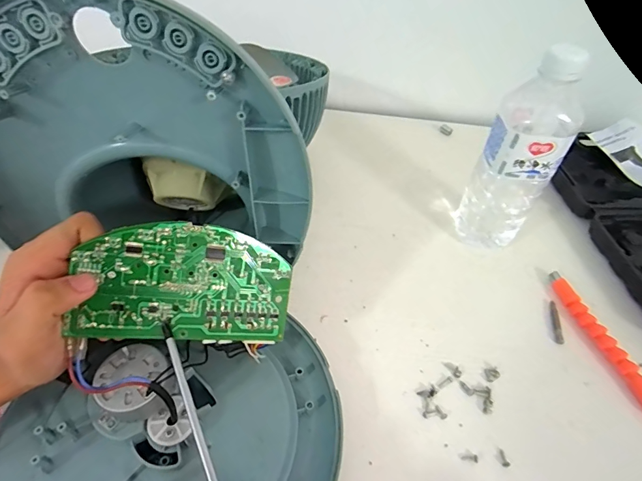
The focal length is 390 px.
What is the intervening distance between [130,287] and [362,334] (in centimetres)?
20.7

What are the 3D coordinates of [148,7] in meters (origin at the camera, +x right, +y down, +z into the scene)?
(-0.095, -0.128, 0.212)

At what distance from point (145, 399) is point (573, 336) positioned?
0.377m

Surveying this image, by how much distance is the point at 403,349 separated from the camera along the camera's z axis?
358 mm

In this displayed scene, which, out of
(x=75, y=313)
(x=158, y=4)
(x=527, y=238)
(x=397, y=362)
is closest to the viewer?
(x=158, y=4)

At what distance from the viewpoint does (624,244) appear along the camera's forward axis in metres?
0.436

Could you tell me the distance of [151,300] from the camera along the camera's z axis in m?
0.260

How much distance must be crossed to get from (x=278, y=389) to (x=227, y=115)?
0.210 metres

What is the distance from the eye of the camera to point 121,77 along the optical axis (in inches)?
9.87

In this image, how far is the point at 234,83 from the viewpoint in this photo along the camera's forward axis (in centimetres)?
24.2

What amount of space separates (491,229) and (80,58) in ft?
1.321

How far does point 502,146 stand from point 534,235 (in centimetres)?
15.7

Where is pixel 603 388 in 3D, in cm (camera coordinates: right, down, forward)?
(24.9, 13.0, 34.0)

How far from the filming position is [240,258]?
10.97 inches

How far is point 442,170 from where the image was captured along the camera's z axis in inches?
21.21

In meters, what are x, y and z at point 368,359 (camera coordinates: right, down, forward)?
(0.043, 0.108, 0.350)

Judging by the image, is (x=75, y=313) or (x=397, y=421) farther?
(x=397, y=421)

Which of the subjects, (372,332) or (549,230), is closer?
(372,332)

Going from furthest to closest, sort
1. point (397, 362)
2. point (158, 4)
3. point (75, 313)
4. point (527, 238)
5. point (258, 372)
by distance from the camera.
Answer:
1. point (527, 238)
2. point (397, 362)
3. point (258, 372)
4. point (75, 313)
5. point (158, 4)

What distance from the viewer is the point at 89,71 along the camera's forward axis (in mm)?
248

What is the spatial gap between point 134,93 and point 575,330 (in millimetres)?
430

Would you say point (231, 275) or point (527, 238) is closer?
point (231, 275)

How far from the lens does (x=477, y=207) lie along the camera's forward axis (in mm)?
426
